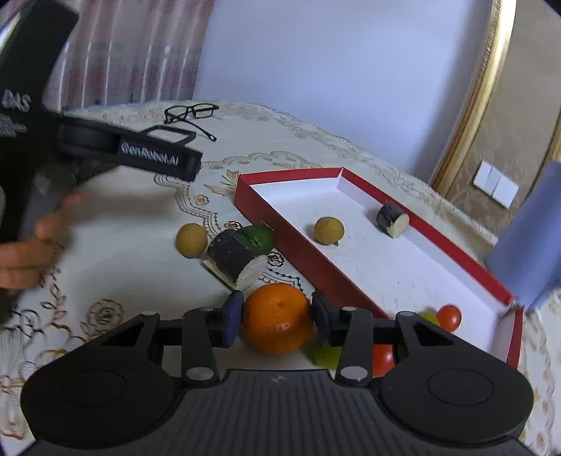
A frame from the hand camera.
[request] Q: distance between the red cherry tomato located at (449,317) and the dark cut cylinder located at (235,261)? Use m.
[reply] 0.189 metres
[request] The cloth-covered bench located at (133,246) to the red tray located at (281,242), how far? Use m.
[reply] 0.125 metres
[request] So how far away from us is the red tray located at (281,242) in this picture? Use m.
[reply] 0.228 metres
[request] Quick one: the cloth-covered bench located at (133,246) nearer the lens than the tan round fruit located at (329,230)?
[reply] yes
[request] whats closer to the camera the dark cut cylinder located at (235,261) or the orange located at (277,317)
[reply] the orange
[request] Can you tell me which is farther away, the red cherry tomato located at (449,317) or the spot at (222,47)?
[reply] the spot at (222,47)
